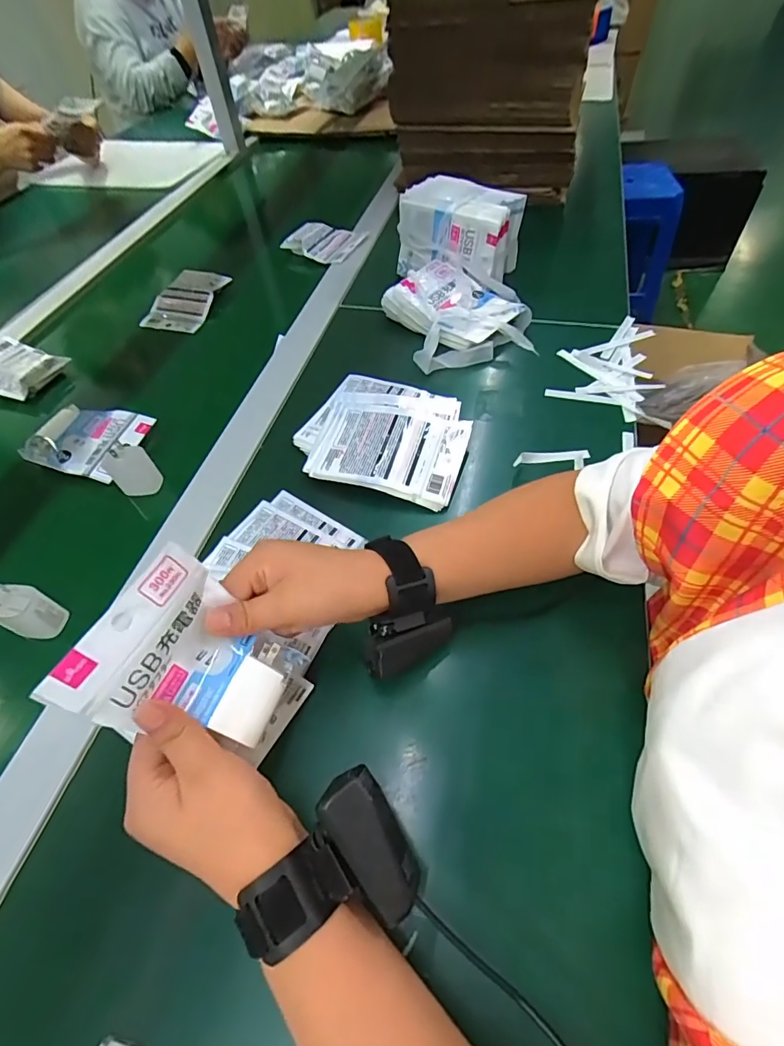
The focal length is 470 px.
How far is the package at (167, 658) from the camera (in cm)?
27.8
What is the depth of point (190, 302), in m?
0.722
